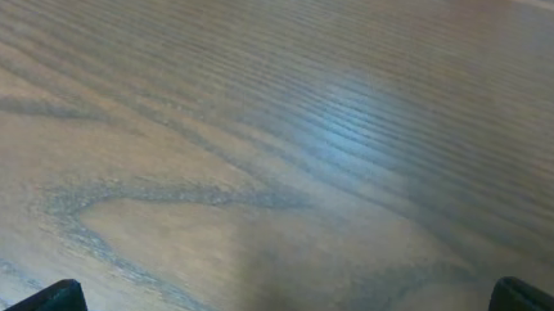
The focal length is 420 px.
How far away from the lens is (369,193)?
19.7 centimetres

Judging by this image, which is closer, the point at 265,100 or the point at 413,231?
the point at 413,231

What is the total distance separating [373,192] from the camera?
198mm

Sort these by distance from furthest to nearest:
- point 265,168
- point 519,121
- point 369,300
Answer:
point 519,121
point 265,168
point 369,300

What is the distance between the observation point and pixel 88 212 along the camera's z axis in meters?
0.19

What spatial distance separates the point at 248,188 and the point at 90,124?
8.5 centimetres

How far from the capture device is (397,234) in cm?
18.9

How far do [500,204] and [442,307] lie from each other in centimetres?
6.0

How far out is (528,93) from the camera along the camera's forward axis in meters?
0.23

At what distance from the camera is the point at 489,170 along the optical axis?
0.678ft

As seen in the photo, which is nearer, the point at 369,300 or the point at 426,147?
the point at 369,300

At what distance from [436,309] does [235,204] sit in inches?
3.85

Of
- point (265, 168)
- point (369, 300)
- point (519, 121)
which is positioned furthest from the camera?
point (519, 121)

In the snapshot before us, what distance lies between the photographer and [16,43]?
22.6 cm

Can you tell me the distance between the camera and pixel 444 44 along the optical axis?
243 millimetres

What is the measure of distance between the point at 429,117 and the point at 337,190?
67 millimetres

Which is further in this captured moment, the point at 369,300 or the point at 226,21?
the point at 226,21

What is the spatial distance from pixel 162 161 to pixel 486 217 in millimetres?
156

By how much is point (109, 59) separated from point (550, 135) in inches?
9.38

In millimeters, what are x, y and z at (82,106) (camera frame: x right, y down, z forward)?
(-98, -25, 210)

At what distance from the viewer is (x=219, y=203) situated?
191 mm

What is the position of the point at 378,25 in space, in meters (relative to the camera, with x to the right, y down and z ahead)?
(0.060, -0.077, 0.246)

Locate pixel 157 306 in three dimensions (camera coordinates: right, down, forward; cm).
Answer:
(-4.9, 6.2, 17.0)
